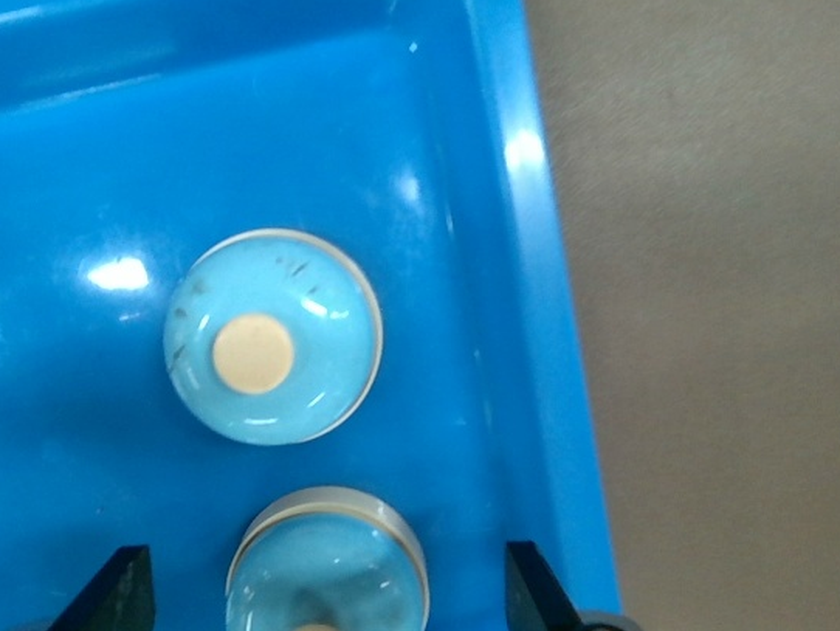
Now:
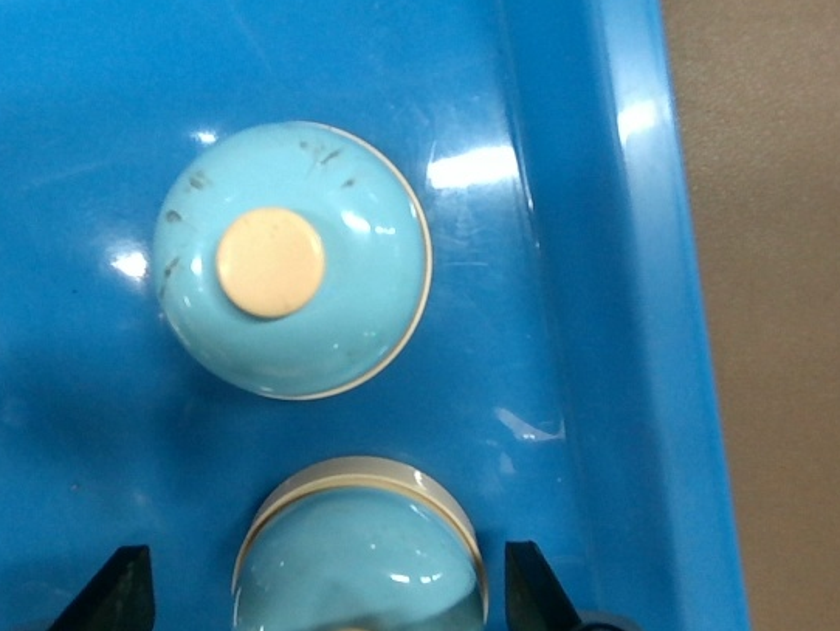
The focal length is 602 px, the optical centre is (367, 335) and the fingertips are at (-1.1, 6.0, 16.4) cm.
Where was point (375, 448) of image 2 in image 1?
[342, 479]
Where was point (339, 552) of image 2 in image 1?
[309, 565]
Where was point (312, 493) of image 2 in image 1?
[289, 518]
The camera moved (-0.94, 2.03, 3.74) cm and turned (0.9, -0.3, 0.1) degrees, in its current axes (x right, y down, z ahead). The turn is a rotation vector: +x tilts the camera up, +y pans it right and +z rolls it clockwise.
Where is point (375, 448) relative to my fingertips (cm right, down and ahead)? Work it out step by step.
Same point in image 1: (342, 479)
Lens distortion: small
Without the rotation = (342, 479) rotated by (-0.9, 0.3, -0.1) degrees = (345, 489)
Disparity in y = 489 - 448 = 41 px
Pixels from centre = 489 - 335 = 154 px
Depth = (focal length * move down - pixels from centre * move ahead) / disparity = (602 * 2.03 - 154 * 3.74) / 41 = (1222.06 - 575.96) / 41 = 646.1 / 41 = 15.8 cm
Right of the camera = (x - centre x) * depth / focal length = (375 - 367) * 15.8 / 602 = 0.2 cm
Down from the camera = (y - centre y) * depth / focal length = (448 - 335) * 15.8 / 602 = 3.0 cm
From the fingertips = (right, down, depth) - fingertips = (0.2, 3.0, 15.8) - (-1.1, 6.0, 16.4) = (1.3, -3.0, -0.6) cm
Would closing now pinch that exact spot? no
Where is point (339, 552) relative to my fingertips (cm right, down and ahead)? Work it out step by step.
Same point in image 1: (309, 565)
Lens distortion: small
Without the rotation = (309, 565) rotated by (-0.9, 0.3, -0.1) degrees = (312, 576)
Disparity in x = 312 - 339 = -27 px
Pixels from centre = 312 - 367 = -55 px
Depth = (focal length * move right - pixels from centre * move ahead) / disparity = (602 * (-0.94) - (-55) * 3.74) / (-27) = (-565.88 - (-205.7)) / (-27) = -360.18 / (-27) = 13.3 cm
Right of the camera = (x - centre x) * depth / focal length = (339 - 367) * 13.3 / 602 = -0.6 cm
Down from the camera = (y - centre y) * depth / focal length = (552 - 335) * 13.3 / 602 = 4.8 cm
From the fingertips = (right, down, depth) - fingertips = (-0.6, 4.8, 13.3) - (-1.1, 6.0, 16.4) = (0.5, -1.2, -3.1) cm
Would closing now pinch that exact spot? maybe
